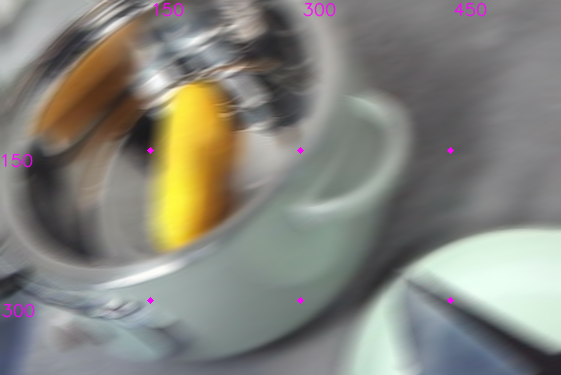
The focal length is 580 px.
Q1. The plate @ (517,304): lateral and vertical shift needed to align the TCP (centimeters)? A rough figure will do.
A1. 17 right, 11 down

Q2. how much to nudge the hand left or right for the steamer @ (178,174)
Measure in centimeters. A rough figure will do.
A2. 2 left

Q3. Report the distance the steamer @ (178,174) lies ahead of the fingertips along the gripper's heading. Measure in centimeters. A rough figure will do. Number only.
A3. 23

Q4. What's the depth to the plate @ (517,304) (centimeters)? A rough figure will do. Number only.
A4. 33

